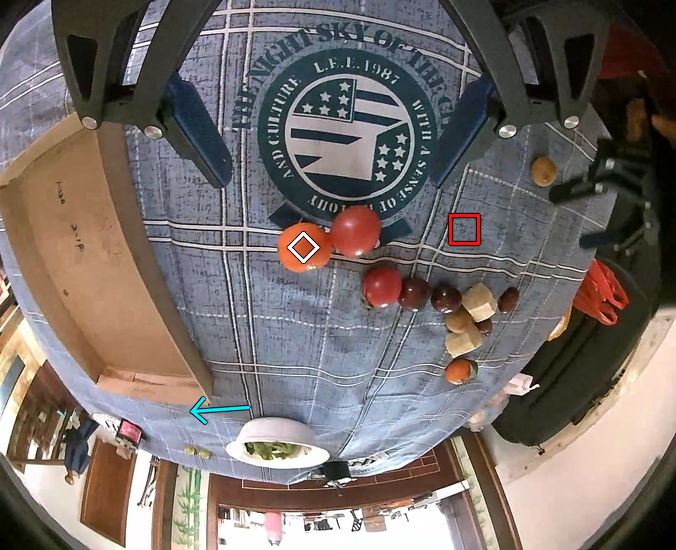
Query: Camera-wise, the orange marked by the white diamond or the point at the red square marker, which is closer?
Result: The orange marked by the white diamond
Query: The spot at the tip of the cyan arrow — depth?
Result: Around 31.1 centimeters
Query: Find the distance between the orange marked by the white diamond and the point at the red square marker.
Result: Around 13.4 centimeters
